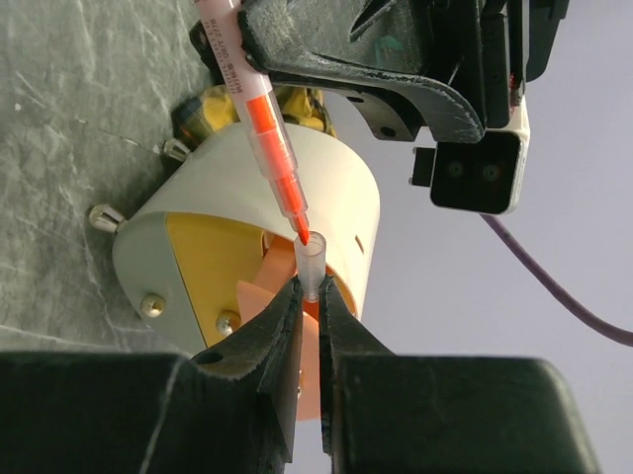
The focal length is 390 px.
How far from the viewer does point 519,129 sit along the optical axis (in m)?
0.183

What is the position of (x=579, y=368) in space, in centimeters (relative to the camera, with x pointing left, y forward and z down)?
(-41.0, 61.7, 21.5)

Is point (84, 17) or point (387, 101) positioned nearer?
point (387, 101)

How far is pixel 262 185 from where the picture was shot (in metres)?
0.328

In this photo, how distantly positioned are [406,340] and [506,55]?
0.583 metres

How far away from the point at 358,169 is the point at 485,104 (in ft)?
0.815

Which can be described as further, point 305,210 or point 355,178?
point 355,178

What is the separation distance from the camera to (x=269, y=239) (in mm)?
299

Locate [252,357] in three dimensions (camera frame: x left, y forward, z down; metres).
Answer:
(0.013, 0.072, 0.023)

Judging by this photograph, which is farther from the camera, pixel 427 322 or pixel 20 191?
pixel 427 322

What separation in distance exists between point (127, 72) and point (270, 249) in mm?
227

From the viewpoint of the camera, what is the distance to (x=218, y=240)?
0.982 ft

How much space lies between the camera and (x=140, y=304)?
0.367 metres

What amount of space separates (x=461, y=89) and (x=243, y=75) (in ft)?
0.330

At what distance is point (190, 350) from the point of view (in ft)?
1.393

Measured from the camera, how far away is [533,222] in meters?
0.641

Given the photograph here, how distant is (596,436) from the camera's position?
0.608 meters
